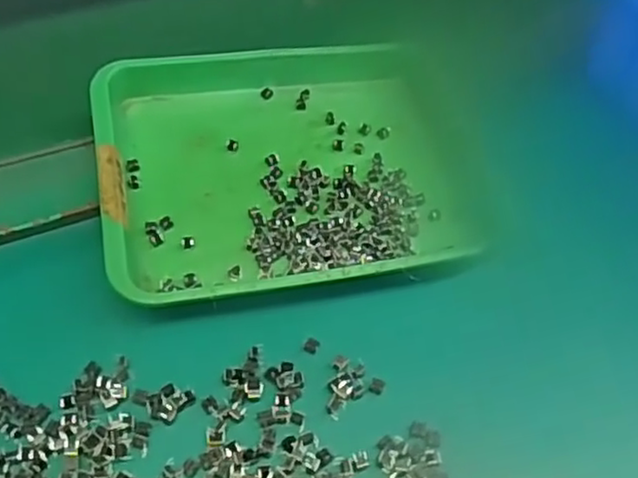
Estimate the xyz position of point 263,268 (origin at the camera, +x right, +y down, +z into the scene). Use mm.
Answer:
(-29, 16, 354)

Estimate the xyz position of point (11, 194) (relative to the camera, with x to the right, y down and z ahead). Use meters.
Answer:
(-0.170, -0.025, 0.368)

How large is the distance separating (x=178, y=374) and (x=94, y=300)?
0.199 ft

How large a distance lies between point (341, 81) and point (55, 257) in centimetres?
20.8

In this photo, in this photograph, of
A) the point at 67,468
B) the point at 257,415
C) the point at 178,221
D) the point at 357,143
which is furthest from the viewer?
the point at 357,143

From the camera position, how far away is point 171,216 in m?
0.37

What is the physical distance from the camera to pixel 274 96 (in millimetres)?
428

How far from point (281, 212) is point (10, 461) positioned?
0.18 meters

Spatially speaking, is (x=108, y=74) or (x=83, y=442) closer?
(x=83, y=442)

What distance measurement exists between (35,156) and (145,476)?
20.6 centimetres

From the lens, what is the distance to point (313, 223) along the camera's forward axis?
371 millimetres

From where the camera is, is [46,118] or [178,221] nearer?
[178,221]

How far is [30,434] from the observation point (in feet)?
0.94

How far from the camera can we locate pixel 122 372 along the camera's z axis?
1.023 feet

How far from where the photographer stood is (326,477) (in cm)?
29.0

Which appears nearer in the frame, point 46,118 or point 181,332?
point 181,332

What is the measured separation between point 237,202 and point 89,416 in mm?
141

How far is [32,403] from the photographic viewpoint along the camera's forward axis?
0.30 metres

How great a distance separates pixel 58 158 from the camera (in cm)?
38.7

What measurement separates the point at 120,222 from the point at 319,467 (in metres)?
0.15

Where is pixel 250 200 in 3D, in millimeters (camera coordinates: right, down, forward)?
(-39, -22, 382)

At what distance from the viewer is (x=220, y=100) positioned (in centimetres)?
42.1

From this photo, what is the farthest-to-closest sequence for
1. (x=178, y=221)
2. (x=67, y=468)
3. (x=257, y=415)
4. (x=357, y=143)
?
(x=357, y=143) > (x=178, y=221) > (x=257, y=415) > (x=67, y=468)
